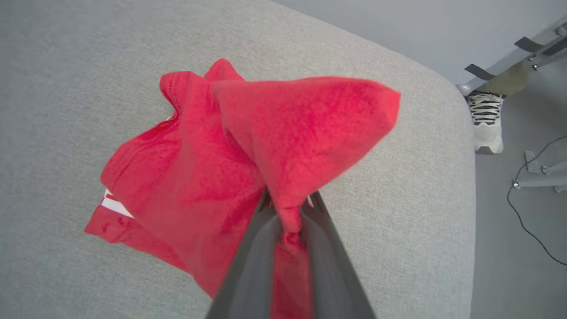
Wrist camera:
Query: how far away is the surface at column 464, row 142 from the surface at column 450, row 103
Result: That's roughly 2.7 in.
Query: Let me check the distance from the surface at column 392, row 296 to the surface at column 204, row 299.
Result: About 7.5 in apart.
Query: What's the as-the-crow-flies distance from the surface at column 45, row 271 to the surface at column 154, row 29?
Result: That's roughly 10.8 in.
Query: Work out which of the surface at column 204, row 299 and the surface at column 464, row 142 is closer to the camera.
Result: The surface at column 204, row 299 is nearer the lens.
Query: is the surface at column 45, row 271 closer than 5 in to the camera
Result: No.
